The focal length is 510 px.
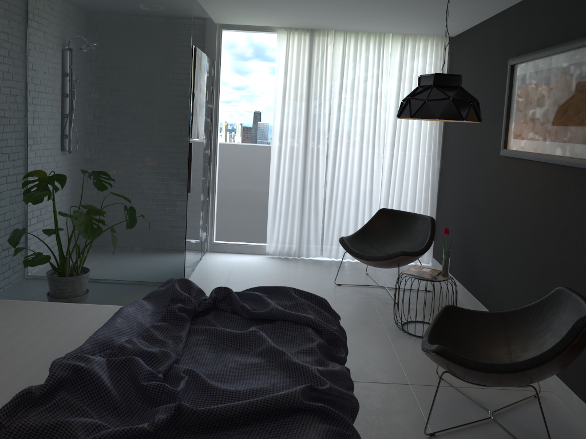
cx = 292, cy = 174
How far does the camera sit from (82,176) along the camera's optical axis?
438 centimetres

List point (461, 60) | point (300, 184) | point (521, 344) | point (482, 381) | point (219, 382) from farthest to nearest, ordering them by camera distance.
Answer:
point (300, 184) → point (461, 60) → point (521, 344) → point (482, 381) → point (219, 382)

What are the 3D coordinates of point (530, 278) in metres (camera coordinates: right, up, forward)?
(1.57, -0.69, 3.35)

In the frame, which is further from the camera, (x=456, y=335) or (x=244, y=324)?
(x=456, y=335)

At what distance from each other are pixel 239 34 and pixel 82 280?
3.05 metres

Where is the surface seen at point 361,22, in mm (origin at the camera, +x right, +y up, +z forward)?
(649, 1448, 4795)

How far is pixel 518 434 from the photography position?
2541 millimetres

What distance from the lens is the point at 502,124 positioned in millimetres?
3931

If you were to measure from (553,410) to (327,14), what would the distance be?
135 inches

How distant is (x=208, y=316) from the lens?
242 cm

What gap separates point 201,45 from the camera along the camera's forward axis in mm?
5499

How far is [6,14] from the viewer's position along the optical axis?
3.95 metres

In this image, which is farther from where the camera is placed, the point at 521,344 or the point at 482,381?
the point at 521,344

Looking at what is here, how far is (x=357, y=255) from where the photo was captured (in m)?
4.47

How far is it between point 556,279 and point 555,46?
56.0 inches

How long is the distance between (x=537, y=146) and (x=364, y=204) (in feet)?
7.89

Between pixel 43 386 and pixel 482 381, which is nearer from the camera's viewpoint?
pixel 43 386

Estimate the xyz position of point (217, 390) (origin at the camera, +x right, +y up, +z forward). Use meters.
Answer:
(-0.27, -0.77, 1.79)

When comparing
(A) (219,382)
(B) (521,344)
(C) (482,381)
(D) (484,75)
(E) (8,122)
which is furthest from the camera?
(D) (484,75)

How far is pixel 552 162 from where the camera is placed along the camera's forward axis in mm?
3085

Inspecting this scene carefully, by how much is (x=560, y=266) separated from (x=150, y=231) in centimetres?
318

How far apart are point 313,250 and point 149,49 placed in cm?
273

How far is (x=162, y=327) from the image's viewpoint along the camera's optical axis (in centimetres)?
226
